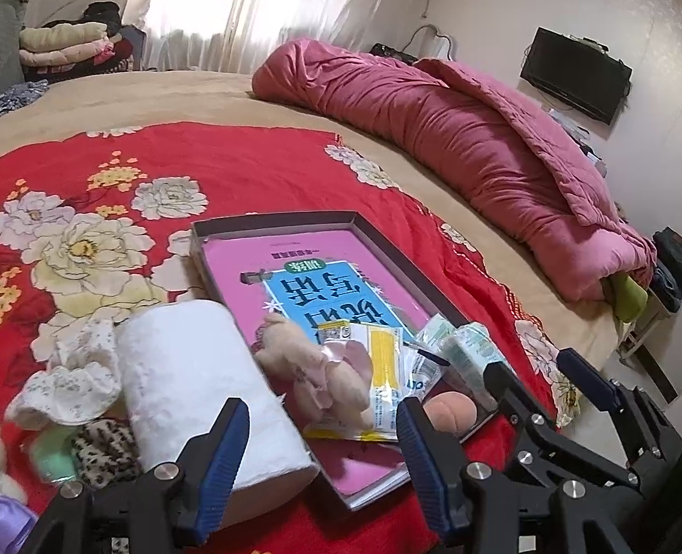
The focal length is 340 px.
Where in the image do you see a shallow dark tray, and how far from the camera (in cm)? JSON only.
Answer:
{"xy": [274, 219], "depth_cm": 39.3}

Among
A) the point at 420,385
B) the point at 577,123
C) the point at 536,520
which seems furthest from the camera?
the point at 577,123

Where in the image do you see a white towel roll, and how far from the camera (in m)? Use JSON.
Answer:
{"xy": [197, 373], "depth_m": 0.161}

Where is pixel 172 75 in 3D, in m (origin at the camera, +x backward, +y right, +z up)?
(-1.216, -0.746, 0.956)

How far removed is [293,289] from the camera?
13.38 inches

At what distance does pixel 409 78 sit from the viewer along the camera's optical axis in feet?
3.16

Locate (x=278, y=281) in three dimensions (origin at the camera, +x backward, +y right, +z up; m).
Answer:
(-0.343, -0.064, -0.004)

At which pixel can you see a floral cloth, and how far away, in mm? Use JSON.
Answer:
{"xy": [75, 373], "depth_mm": 148}

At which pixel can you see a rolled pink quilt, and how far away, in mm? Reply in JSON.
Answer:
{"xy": [467, 153], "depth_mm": 748}

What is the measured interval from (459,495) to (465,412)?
18.9 cm

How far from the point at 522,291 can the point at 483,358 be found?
32.0cm

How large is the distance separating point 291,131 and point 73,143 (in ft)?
1.60

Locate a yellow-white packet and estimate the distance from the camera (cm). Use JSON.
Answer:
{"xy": [384, 368], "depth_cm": 25.1}

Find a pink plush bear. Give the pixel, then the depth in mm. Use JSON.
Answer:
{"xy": [313, 368], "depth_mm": 195}

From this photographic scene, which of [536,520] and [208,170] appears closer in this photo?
[536,520]

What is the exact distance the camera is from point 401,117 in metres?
0.91

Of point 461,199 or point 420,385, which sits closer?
point 420,385

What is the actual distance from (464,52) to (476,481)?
3.35 metres

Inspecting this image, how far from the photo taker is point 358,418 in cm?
19.0

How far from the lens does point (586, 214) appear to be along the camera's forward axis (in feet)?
1.69

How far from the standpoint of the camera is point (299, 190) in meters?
0.54

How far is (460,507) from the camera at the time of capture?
63 millimetres

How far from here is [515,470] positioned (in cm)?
11.0
